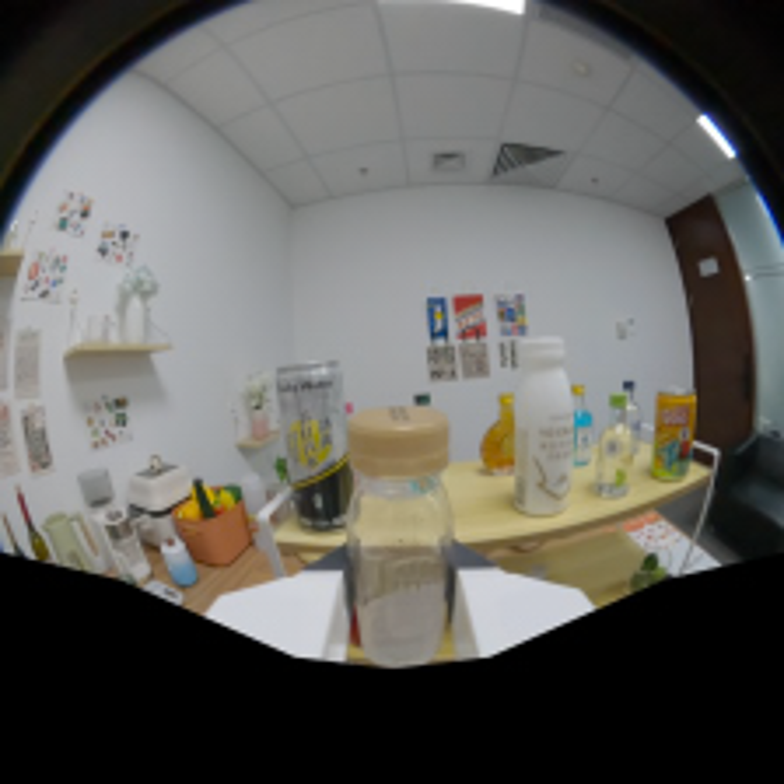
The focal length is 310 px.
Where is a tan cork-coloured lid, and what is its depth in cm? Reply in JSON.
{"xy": [397, 439], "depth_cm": 8.4}
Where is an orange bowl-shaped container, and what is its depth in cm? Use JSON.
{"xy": [215, 530], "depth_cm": 59.7}
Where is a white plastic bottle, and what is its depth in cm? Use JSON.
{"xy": [544, 425], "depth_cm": 21.4}
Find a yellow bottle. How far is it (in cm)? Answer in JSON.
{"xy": [502, 435], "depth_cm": 32.8}
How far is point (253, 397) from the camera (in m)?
1.39
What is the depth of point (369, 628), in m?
0.10
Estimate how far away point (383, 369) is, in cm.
207.7
